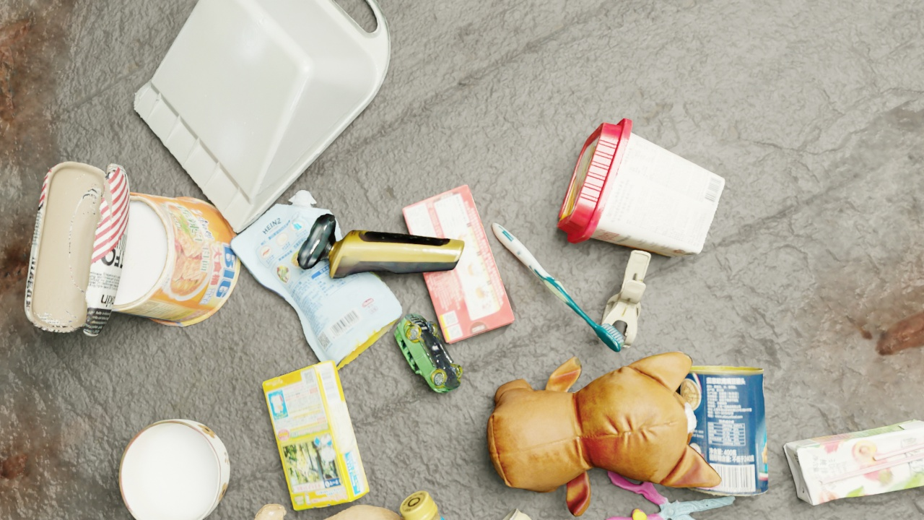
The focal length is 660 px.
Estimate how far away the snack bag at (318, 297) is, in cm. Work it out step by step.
Edge pixels: (266, 211), (371, 344)
True size ≈ 18.4 cm
Size in pixels = √((371 − 266)² + (344 − 211)²) = 169 px
Depth = focal length × true size ÷ size in pixels = 660 × 18.4 ÷ 169 = 71.9 cm
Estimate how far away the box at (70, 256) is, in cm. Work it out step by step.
Edge pixels: (89, 165), (66, 332)
True size ≈ 15.8 cm
Size in pixels = √((89 − 66)² + (332 − 165)²) = 169 px
Depth = focal length × true size ÷ size in pixels = 660 × 15.8 ÷ 169 = 61.7 cm
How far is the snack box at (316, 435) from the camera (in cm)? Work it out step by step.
Edge pixels: (297, 369), (333, 505)
True size ≈ 14.5 cm
Size in pixels = √((333 − 297)² + (505 − 369)²) = 141 px
Depth = focal length × true size ÷ size in pixels = 660 × 14.5 ÷ 141 = 67.9 cm
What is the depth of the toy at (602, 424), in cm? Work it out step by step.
Edge pixels: (489, 455), (691, 411)
True size ≈ 19.3 cm
Size in pixels = √((691 − 489)² + (455 − 411)²) = 207 px
Depth = focal length × true size ÷ size in pixels = 660 × 19.3 ÷ 207 = 61.5 cm
